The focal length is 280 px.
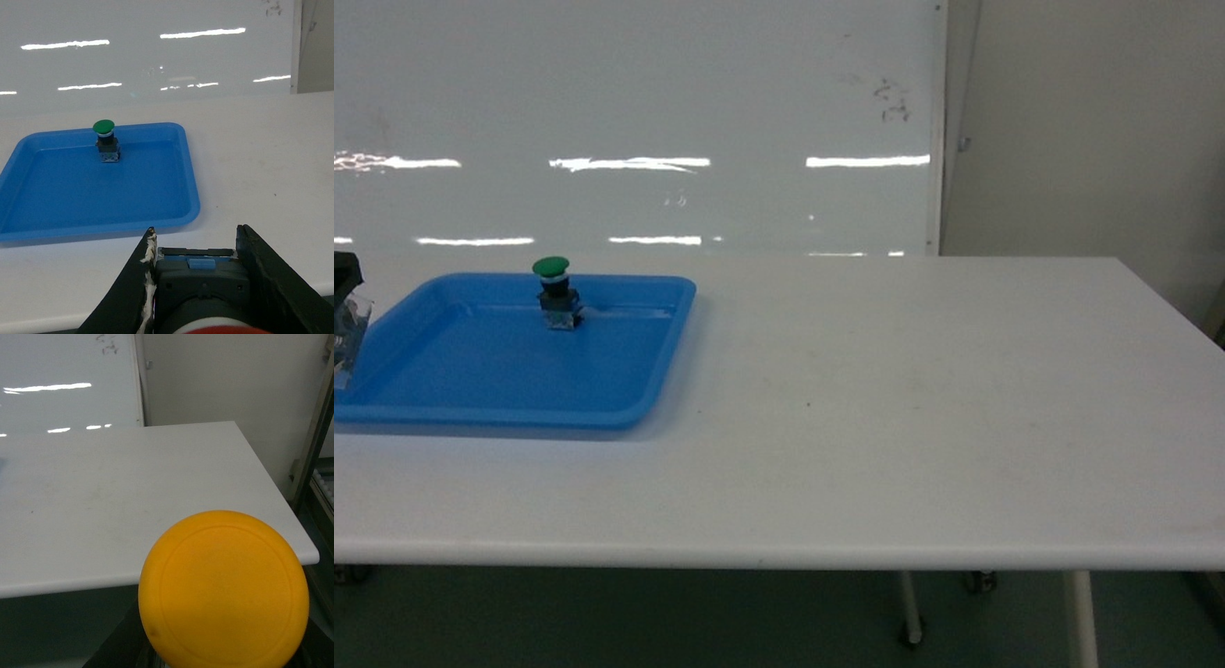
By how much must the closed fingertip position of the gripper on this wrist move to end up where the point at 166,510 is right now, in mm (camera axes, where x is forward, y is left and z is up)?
(402, 16, 8)

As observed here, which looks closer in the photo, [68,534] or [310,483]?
[68,534]

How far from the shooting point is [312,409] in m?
1.15

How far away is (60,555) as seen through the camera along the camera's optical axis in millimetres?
434

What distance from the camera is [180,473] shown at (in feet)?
1.94

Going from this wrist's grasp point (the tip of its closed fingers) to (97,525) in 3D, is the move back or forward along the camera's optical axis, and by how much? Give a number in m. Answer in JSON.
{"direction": "forward", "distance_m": 0.379}

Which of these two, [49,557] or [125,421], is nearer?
[49,557]

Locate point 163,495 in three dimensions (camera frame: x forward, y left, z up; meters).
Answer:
(0.537, 0.007, 0.011)

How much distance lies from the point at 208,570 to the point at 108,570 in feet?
1.19

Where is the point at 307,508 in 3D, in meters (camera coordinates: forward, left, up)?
(1.206, -0.626, -0.036)

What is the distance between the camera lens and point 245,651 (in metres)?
0.06

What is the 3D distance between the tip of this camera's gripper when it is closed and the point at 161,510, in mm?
403

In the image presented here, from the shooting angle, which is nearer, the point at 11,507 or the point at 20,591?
the point at 20,591

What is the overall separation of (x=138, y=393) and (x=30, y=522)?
46.6 cm

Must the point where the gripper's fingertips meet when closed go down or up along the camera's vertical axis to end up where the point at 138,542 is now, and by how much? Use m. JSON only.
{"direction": "down", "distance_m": 0.041}

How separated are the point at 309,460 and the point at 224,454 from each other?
625mm

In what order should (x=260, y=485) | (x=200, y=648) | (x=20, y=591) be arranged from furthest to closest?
(x=260, y=485) → (x=20, y=591) → (x=200, y=648)

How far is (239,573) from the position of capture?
0.07 metres

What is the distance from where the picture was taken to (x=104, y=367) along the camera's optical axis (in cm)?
75.7

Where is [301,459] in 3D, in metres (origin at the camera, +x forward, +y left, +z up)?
(1.129, -0.560, 0.172)

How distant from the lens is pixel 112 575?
0.40m

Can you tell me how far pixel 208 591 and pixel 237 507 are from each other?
45.2cm

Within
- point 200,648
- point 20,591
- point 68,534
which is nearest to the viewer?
point 200,648

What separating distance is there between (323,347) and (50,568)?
117.1 cm

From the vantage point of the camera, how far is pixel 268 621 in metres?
0.06

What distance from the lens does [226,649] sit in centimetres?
6.0
